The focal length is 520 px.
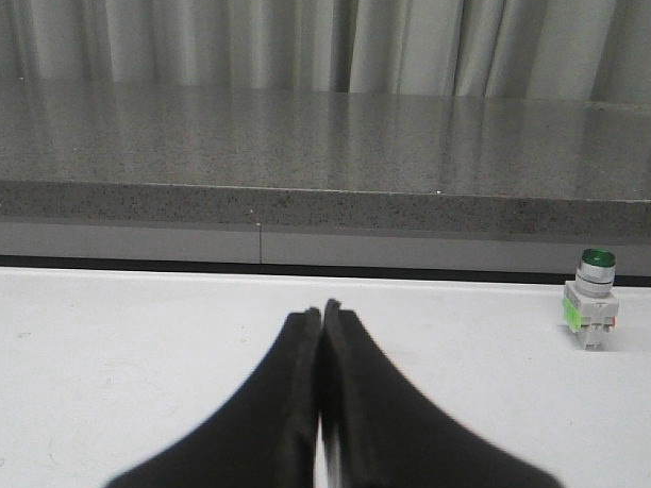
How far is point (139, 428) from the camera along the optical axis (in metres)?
0.349

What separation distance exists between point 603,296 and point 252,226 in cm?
31.9

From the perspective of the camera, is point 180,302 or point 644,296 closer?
point 180,302

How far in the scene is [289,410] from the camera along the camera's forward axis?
77 mm

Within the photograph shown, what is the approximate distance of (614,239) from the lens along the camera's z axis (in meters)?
0.528

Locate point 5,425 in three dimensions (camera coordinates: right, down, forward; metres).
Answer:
(-0.208, 0.118, 0.345)

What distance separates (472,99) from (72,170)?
2.535 feet

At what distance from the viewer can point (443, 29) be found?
100.3cm

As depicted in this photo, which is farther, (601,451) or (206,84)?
(206,84)

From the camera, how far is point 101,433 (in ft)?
1.129

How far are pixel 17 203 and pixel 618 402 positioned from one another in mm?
549

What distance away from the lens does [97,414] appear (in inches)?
14.11

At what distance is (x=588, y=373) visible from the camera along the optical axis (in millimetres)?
419

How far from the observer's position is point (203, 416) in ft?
1.186

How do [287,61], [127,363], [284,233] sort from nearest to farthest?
1. [127,363]
2. [284,233]
3. [287,61]

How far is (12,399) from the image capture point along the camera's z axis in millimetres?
368

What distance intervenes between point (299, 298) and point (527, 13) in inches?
32.72

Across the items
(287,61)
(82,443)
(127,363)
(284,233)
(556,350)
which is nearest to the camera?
(82,443)

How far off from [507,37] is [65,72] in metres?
0.897

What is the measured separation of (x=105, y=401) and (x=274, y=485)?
1.165ft

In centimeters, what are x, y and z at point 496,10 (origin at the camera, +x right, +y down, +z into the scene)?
(32.6, -44.7, 99.0)

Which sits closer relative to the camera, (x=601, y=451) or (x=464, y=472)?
(x=464, y=472)

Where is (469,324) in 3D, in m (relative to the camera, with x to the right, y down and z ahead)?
(0.129, 0.072, 0.475)
